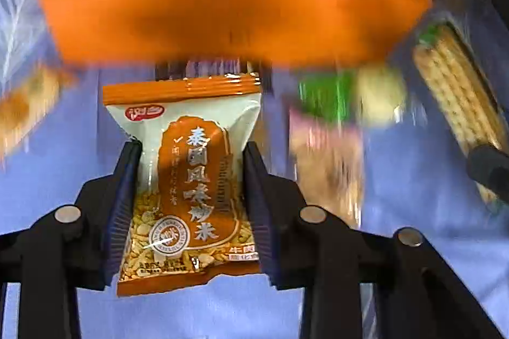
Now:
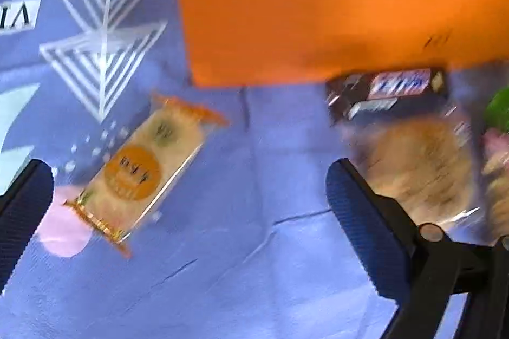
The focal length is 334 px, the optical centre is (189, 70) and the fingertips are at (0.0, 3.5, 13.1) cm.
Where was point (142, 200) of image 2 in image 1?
[15, 128]
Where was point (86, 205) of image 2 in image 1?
out of view
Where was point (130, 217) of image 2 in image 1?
[6, 139]
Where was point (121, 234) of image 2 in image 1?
out of view
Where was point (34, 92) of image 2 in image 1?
out of view
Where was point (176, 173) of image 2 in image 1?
[40, 115]
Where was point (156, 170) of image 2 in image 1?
[26, 110]
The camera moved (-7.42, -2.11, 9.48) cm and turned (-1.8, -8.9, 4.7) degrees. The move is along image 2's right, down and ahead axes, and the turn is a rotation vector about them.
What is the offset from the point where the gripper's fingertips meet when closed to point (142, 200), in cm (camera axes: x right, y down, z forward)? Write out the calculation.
In image 1: (15, 128)
Lens distortion: large, but it has little effect on this depth
Without the rotation = (15, 128) rotated by (1.8, 8.9, -4.7) degrees = (82, 125)
Shift in y = 125 − 200 = -75 px
Pixels from centre = 125 − 70 = 55 px
Depth = (focal length × move down − pixels from centre × move ahead) ÷ shift = (334 × (-2.11) − 55 × 9.48) ÷ (-75) = (-704.74 − 521.4) ÷ (-75) = -1226.14 ÷ (-75) = 16.3 cm
Right of the camera ≈ -2.5 cm
Down from the camera ≈ 6.8 cm
From the fingertips = (right, down, depth) − fingertips = (-2.5, 6.8, 16.3) − (0.0, 3.5, 13.1) = (-2.5, 3.3, 3.2) cm
Between the fingers? no
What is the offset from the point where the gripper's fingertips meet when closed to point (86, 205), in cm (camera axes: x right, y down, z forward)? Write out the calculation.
In image 1: out of view, so can't triangulate
Depth by eye ≈ 16.8 cm
Right of the camera ≈ -5.7 cm
Down from the camera ≈ 7.5 cm
From the fingertips = (right, down, depth) − fingertips = (-5.7, 7.5, 16.8) − (0.0, 3.5, 13.1) = (-5.7, 4.0, 3.7) cm
Between the fingers? no
